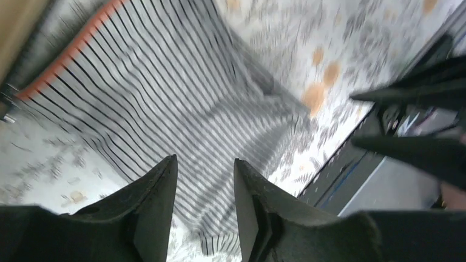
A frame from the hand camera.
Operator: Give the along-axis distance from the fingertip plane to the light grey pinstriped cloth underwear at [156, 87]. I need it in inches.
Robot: 3.5 inches.
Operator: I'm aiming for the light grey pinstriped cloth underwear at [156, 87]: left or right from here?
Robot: Left.
